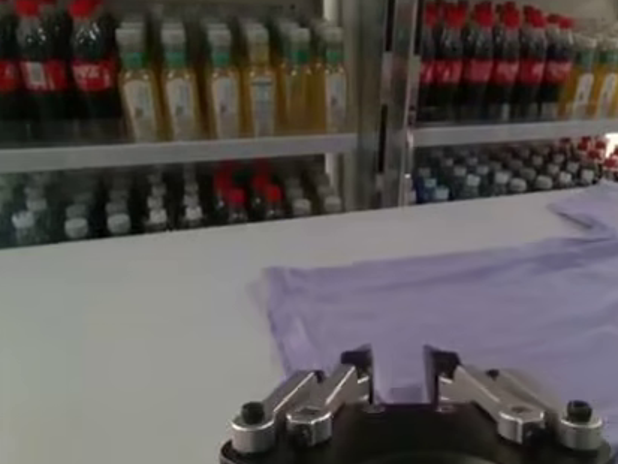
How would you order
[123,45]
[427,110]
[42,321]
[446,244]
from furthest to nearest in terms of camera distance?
[427,110], [123,45], [446,244], [42,321]

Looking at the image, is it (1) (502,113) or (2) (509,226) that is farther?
(1) (502,113)

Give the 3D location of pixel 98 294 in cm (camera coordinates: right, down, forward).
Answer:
(-15.7, 4.7, 39.2)

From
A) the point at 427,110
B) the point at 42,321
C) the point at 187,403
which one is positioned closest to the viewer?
the point at 187,403

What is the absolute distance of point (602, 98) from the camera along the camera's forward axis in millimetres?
1137

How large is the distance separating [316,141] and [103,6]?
494mm

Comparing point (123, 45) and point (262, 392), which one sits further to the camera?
point (123, 45)

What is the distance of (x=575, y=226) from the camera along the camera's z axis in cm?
49.5

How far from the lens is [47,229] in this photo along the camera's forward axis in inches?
39.03

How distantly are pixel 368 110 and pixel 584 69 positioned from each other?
0.564 m

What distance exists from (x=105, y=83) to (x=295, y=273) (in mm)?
648

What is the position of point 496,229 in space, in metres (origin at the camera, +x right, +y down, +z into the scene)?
(0.193, -0.002, 0.489)

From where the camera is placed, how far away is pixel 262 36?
0.926 m

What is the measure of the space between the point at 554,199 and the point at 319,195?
0.632 meters

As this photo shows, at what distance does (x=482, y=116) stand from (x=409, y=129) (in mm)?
274

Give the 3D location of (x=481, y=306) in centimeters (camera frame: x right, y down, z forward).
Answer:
(13.5, 5.8, 37.4)

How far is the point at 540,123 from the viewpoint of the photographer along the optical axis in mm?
1097

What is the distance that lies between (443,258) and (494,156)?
102.7 centimetres

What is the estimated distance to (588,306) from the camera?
1.220 feet

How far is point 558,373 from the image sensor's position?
0.307 meters

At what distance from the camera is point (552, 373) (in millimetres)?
307

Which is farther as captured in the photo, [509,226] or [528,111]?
[528,111]

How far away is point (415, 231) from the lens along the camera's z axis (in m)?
0.484
